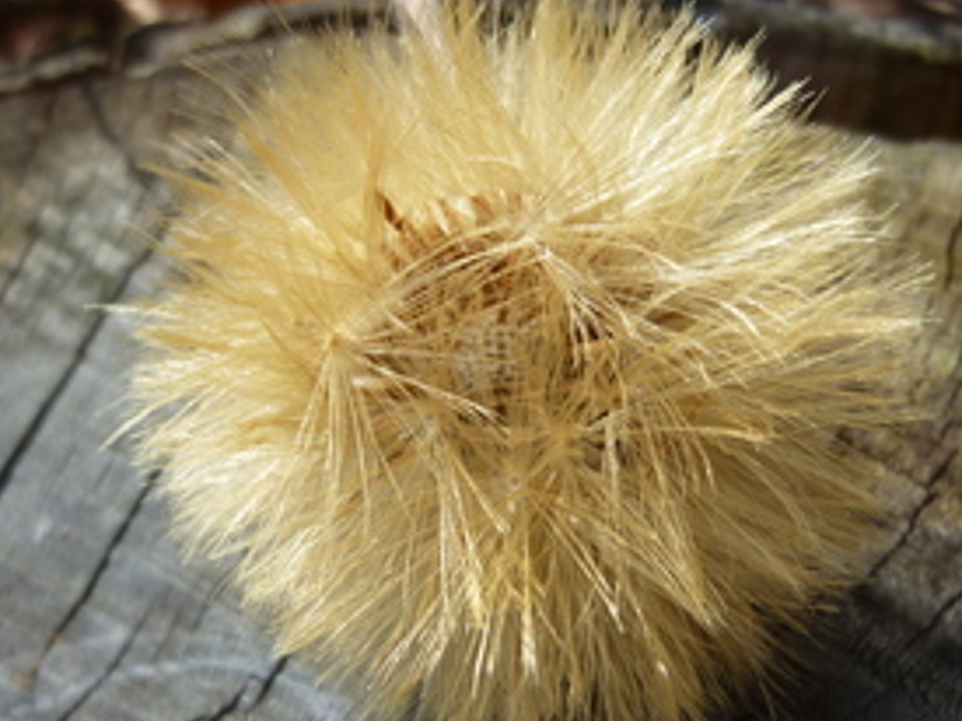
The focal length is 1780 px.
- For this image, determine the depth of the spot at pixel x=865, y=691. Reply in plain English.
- 9.6 centimetres or so.
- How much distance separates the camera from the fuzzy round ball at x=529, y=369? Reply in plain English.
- Maybe 9.2 centimetres.
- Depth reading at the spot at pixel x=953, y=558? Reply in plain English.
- 9.9 centimetres, roughly.
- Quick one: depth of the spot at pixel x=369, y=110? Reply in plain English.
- 9.6 centimetres from the camera.
